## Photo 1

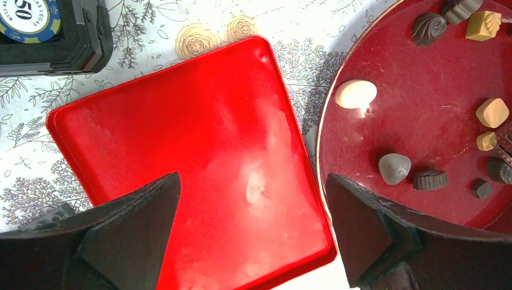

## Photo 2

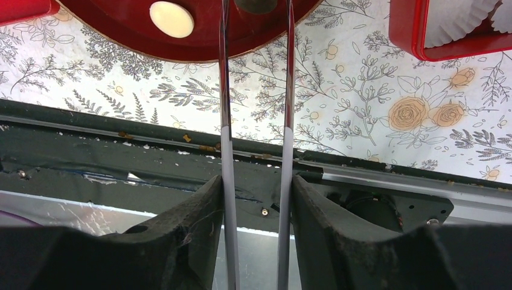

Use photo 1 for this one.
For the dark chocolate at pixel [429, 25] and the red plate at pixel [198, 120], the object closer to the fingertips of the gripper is the red plate.
